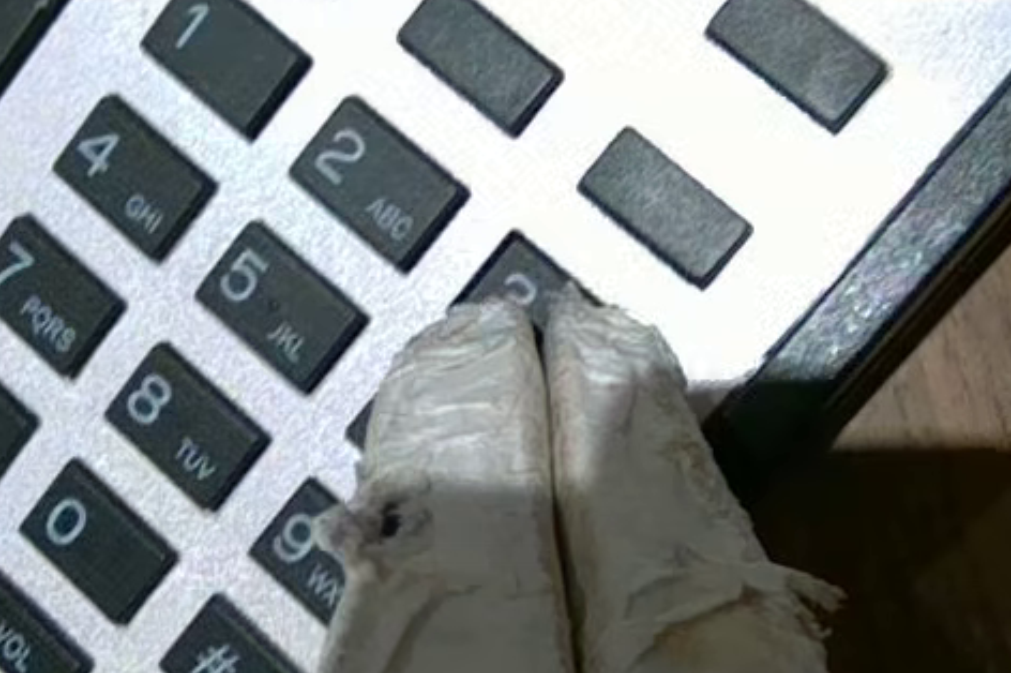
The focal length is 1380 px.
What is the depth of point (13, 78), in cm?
14.4
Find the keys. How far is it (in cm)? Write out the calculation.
Location: (245, 301)
Edge pixels: (224, 259), (339, 358)
Size in pixels = sqrt((339 - 224)^2 + (358 - 259)^2) = 152 px
True size: about 1.5 cm
Distance from the camera = focal length * true size / size in pixels = 1380 * 1.5 / 152 = 13.6 cm
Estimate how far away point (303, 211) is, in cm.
13.5
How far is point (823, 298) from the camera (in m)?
0.123
